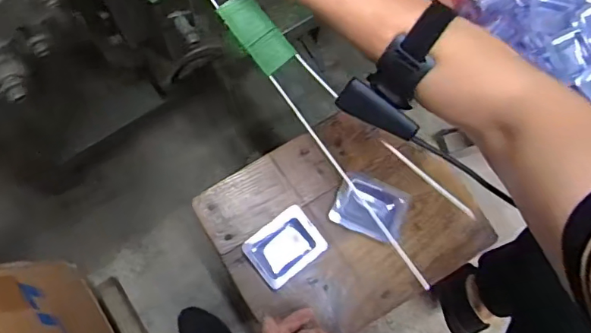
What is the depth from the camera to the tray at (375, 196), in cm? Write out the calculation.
Opposite edges: (336, 194), (403, 220)
Real size across the line of sight ~ 9.0 cm
Size in pixels = sqrt((403 - 336)**2 + (220 - 194)**2) = 72 px
Focal length ~ 500 px
Distance = focal length * real size / size in pixels = 500 * 9.0 / 72 = 62.5 cm
